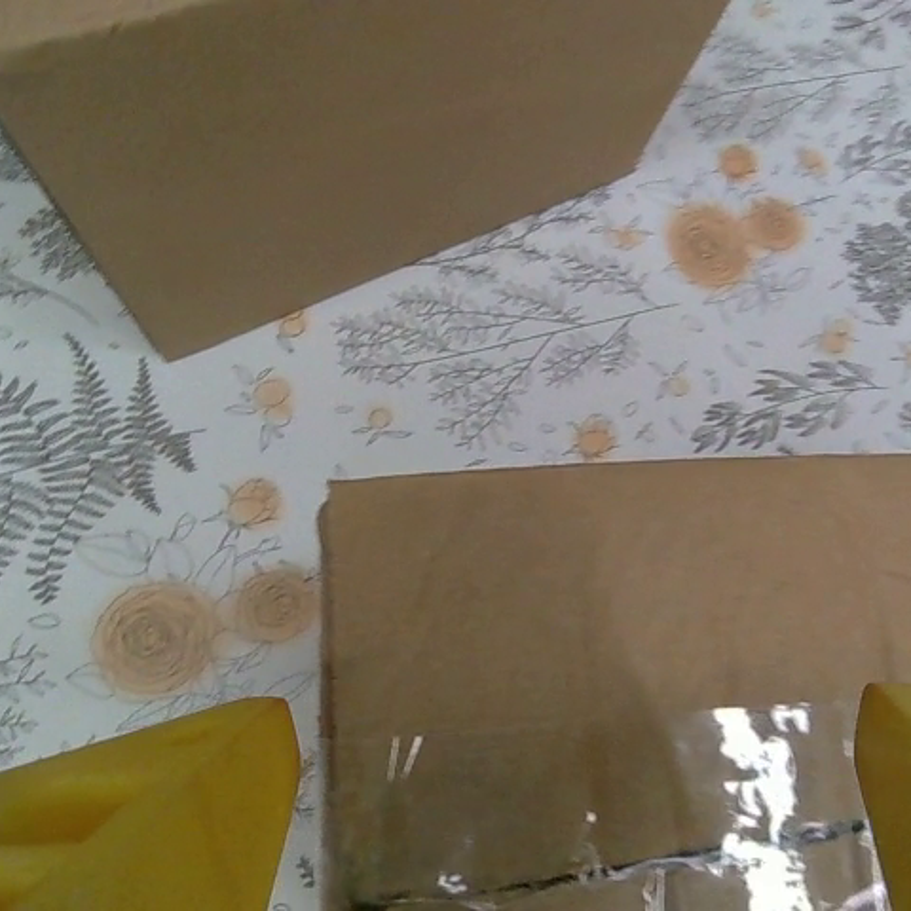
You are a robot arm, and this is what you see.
Question: Move the end effector until it points at the cardboard box at pixel (249, 156) — how far in each direction, sideways and vertical?
[a] left by 0.087 metres and up by 0.058 metres
[b] right by 0.087 metres and down by 0.058 metres
[c] left by 0.087 metres and down by 0.058 metres
[d] right by 0.087 metres and up by 0.058 metres
Answer: a

Question: What forward distance along the tool axis separates the fingertips from the cardboard box at pixel (249, 156)?
[a] 0.306 metres
[b] 0.148 metres
[c] 0.072 metres
Answer: b

